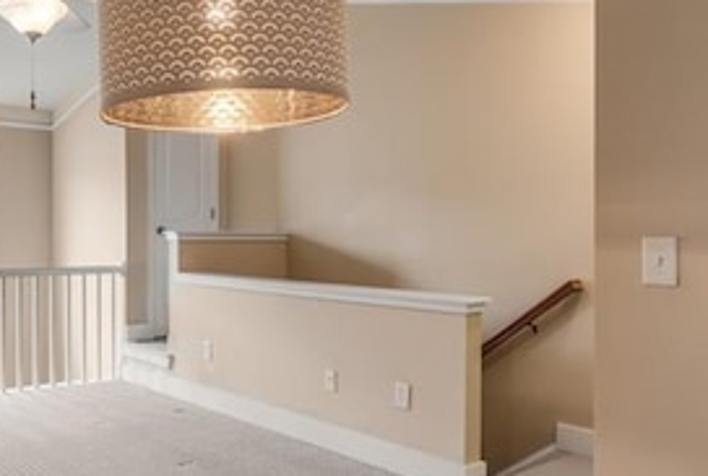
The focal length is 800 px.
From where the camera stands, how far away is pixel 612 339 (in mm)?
2238

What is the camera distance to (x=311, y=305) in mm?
4203

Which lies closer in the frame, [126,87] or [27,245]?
[126,87]

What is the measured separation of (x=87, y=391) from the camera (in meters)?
5.15

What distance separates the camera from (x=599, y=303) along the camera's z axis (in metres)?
2.26

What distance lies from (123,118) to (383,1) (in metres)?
3.56

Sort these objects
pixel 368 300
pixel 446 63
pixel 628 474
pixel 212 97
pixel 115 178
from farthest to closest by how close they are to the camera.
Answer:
pixel 115 178 → pixel 446 63 → pixel 368 300 → pixel 628 474 → pixel 212 97

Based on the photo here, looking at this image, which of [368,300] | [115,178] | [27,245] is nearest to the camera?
[368,300]

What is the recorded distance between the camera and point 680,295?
2118 millimetres

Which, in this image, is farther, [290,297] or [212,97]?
[290,297]

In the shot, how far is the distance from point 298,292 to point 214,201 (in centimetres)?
178

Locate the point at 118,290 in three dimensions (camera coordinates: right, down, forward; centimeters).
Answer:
(-176, 39, 572)

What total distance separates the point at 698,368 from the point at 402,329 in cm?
179

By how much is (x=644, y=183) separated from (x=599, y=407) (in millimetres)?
608

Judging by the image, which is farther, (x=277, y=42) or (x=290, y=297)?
(x=290, y=297)

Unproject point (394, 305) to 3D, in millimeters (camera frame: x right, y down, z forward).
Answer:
(163, 314, 3789)

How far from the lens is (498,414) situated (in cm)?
477

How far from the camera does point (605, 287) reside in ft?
7.45

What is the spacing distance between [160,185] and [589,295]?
302 centimetres

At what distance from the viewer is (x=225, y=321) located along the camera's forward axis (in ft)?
15.7

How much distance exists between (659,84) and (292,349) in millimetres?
2624

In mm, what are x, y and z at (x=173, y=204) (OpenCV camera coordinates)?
(-1351, -250, 5739)

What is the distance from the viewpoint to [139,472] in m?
3.57
